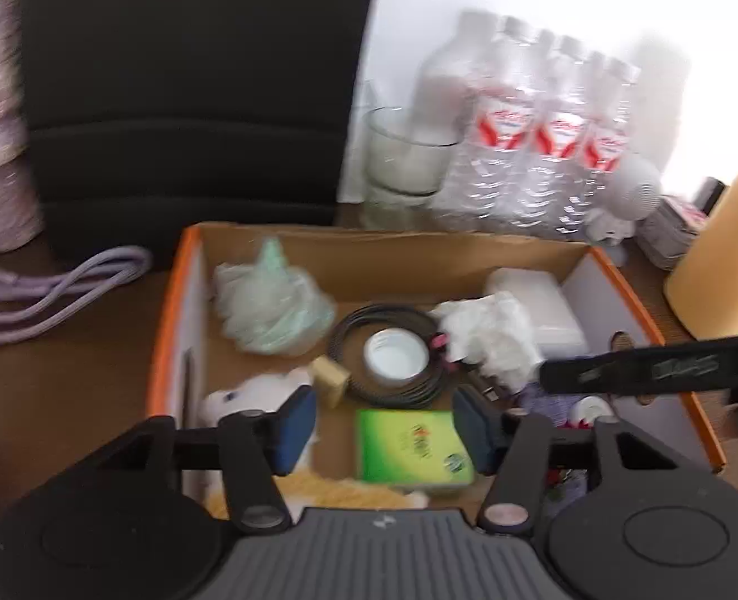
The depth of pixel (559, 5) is 29.5 centimeters.
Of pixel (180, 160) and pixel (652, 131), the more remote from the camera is pixel (652, 131).
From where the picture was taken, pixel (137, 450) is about 8.0 centimeters away.
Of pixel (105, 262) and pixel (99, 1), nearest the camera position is pixel (99, 1).
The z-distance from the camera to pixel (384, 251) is 29.7 centimeters.
